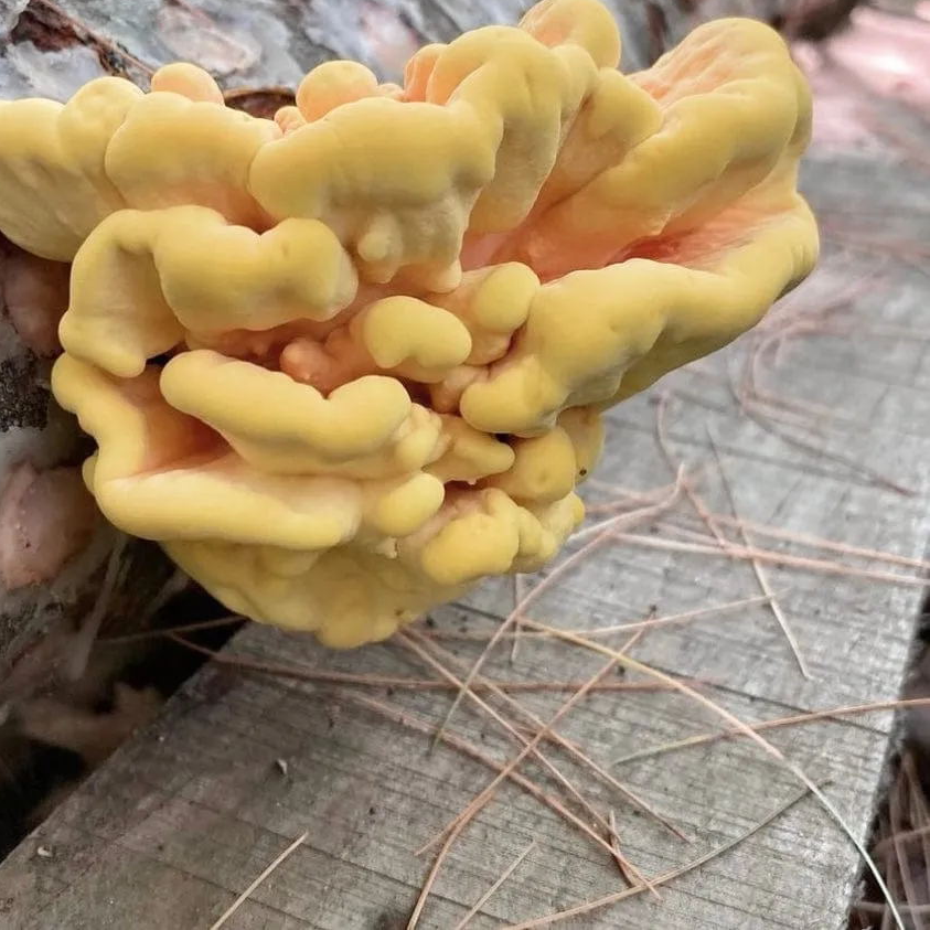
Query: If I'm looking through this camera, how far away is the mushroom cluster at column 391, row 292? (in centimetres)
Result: Around 35.7 cm.
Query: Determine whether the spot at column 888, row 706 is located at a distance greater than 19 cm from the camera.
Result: Yes.
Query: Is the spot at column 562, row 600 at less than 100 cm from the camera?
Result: Yes.
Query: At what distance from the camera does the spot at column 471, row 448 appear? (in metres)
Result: Around 0.354 m.
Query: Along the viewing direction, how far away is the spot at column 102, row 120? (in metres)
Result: Around 0.336 m.
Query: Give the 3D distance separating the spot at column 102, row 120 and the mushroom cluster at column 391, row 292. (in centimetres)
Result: Around 6.9 cm.
